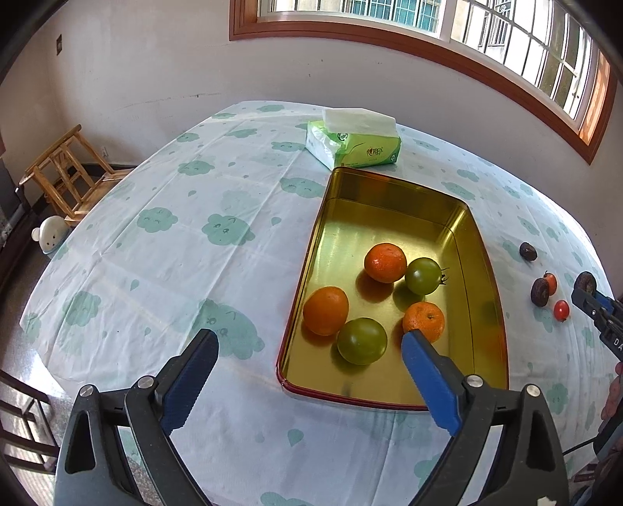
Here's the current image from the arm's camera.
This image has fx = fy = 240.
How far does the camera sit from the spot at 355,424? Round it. 15 centimeters.
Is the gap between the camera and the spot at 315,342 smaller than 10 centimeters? No.
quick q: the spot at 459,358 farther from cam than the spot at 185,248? No.
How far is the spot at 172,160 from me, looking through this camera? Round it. 35 centimeters.
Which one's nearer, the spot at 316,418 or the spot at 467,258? The spot at 316,418.
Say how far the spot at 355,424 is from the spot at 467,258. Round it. 21 centimeters.
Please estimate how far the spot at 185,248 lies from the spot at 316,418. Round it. 21 centimeters.
